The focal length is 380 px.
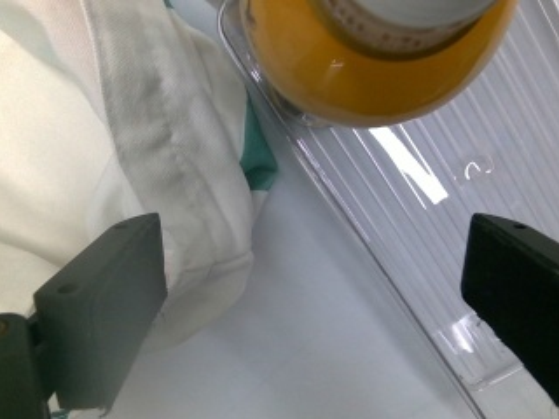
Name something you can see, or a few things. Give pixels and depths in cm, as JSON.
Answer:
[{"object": "bottle", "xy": [364, 70], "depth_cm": 9.7}, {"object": "tray", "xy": [434, 217], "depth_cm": 22.3}, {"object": "bag", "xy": [145, 131], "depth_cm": 13.5}]

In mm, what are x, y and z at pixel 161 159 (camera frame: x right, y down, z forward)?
(-43, -18, 138)

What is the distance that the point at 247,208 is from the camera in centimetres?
16.4

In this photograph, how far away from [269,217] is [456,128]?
117 mm

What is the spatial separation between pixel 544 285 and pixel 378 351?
18.9 centimetres

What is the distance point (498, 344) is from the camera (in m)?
0.241

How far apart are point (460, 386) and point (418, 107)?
0.220 m

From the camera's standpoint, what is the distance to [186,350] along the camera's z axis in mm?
248

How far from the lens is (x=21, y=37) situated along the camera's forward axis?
0.651 feet

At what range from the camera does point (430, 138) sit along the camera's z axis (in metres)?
0.213

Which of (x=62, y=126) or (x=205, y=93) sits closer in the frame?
(x=205, y=93)

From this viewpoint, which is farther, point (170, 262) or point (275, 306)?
point (275, 306)

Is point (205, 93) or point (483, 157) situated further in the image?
point (483, 157)

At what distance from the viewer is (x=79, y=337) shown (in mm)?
63

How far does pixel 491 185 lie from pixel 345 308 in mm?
113

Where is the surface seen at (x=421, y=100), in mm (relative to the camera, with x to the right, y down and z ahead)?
(38, -29, 102)

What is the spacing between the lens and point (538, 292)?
0.242 ft

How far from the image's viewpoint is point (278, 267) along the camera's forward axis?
0.233 metres
